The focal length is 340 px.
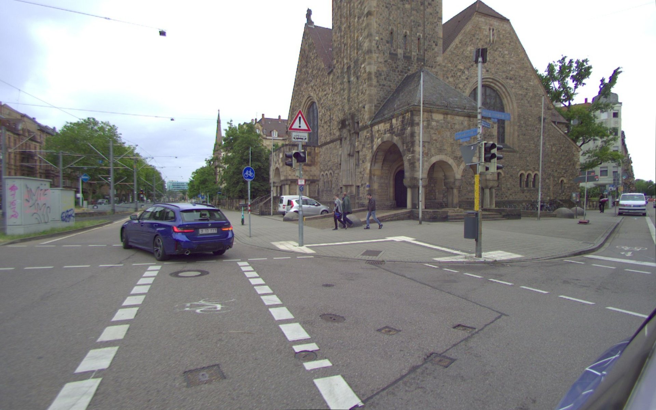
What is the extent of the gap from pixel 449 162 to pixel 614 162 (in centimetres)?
6219

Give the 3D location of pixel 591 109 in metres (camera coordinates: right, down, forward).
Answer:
(41.89, -13.84, 53.05)

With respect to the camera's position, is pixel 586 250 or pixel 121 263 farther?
pixel 586 250

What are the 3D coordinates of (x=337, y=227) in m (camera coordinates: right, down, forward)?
(0.68, 1.21, 16.60)

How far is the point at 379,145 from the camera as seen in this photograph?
80.3 feet

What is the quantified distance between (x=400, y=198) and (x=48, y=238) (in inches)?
886

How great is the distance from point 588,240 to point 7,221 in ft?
68.4

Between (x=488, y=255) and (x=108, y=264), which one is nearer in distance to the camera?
(x=108, y=264)

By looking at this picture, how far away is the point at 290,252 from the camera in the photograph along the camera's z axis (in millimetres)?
10367

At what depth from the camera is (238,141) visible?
4661cm

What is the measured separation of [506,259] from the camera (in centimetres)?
923

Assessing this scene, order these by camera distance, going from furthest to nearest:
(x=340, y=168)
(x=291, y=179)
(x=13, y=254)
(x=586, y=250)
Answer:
(x=291, y=179), (x=340, y=168), (x=586, y=250), (x=13, y=254)

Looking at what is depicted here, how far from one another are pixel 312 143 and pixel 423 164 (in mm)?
20294

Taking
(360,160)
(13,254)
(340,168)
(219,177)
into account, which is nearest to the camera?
(13,254)

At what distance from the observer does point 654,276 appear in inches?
275

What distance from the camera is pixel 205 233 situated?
8501mm

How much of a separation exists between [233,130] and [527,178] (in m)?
39.7

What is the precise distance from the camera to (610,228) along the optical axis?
53.1ft

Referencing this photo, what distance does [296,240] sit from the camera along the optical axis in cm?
1301

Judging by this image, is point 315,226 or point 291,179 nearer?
point 315,226

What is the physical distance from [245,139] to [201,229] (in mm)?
40046

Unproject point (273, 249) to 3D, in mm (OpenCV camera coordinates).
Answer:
(-1619, 1524, 11062)

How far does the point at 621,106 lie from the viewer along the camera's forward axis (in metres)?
63.2
